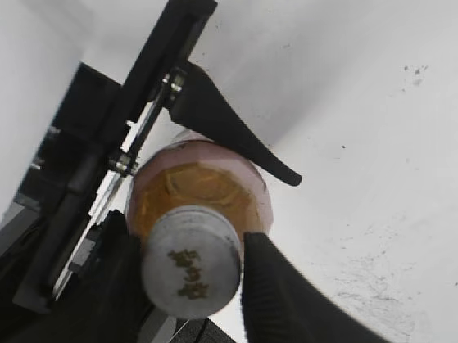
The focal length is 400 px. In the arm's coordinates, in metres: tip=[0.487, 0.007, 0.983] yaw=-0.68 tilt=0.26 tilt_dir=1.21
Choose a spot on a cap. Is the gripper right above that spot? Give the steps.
Cap: pixel (190, 262)
Going straight down, the gripper lands at: (193, 265)
Gap right in the image ≈ 0.000 m
Gap up in the image ≈ 0.005 m
Image right, in the arm's axes = (cos(yaw), sin(yaw)) = (cos(-0.68), sin(-0.68)) = (0.778, -0.629)
Image up, in the arm's axes = (-sin(yaw), cos(yaw)) = (0.629, 0.778)
Move = gap right · image right + gap up · image up = 0.000 · (0.778, -0.629) + 0.005 · (0.629, 0.778) = (0.003, 0.004) m
Goal = tip + move = (0.487, 0.007) + (0.003, 0.004) = (0.490, 0.011) m
Distance to move = √(0.003² + 0.004²) = 0.005 m
Lined up (within 0.02 m)? 0.005 < 0.02, so yes
